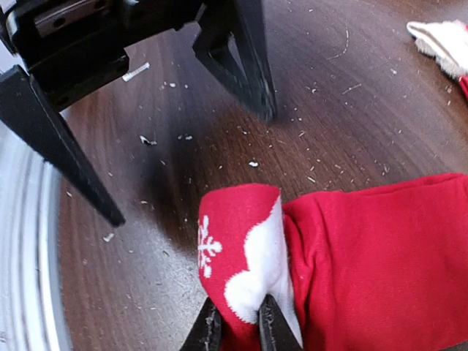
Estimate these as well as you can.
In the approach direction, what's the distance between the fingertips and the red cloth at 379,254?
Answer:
0.4in
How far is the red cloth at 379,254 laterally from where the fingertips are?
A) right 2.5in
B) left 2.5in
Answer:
A) right 2.5in
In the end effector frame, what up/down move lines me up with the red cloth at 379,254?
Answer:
up 0.6in
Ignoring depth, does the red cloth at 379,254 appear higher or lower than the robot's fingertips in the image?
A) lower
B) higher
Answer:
B) higher
